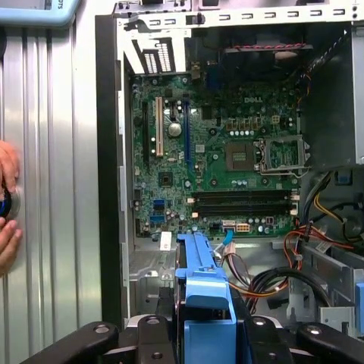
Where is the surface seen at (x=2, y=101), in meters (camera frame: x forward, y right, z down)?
(0.478, -0.289, -0.130)

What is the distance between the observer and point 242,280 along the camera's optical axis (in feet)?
1.390

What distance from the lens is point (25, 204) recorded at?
0.475 meters

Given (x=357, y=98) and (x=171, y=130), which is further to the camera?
(x=171, y=130)

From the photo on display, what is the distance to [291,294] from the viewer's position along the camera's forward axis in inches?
15.67

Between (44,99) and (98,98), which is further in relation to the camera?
(44,99)

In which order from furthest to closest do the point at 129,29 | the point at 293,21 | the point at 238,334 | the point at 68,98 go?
the point at 68,98 > the point at 129,29 > the point at 293,21 > the point at 238,334

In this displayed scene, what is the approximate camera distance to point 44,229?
1.554 ft

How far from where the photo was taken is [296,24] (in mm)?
293

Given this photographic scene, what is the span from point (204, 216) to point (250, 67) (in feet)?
0.691

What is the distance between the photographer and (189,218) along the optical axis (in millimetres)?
444

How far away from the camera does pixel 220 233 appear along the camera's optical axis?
0.441 metres

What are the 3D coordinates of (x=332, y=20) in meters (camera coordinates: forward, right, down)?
(0.288, 0.145, -0.156)

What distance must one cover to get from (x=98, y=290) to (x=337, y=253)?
360 millimetres

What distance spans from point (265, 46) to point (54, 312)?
1.571 ft

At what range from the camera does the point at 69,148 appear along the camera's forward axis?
18.68 inches

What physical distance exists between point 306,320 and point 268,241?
11.6 centimetres

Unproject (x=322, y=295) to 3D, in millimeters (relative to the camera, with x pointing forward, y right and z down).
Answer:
(343, 163, 131)

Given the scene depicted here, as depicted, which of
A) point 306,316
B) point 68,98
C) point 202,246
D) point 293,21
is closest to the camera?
point 202,246

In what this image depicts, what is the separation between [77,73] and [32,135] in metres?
0.122

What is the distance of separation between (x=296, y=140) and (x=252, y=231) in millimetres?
145

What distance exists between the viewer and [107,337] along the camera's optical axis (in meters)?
0.100
